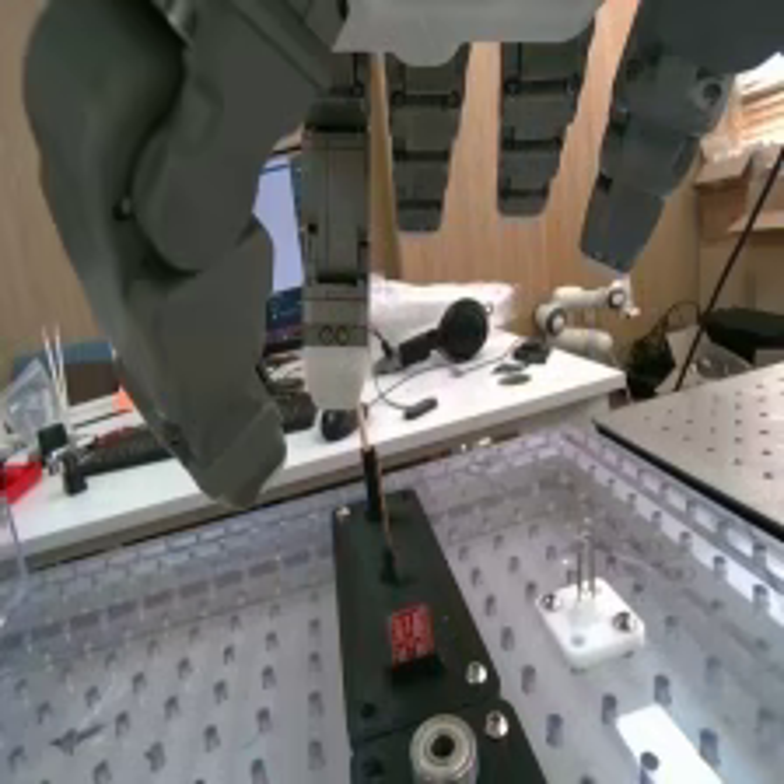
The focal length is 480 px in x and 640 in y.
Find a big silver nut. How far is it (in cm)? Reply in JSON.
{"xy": [446, 750], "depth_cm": 17.1}
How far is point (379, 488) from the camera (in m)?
0.35
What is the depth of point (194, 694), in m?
0.25
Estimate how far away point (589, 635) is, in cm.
22.1
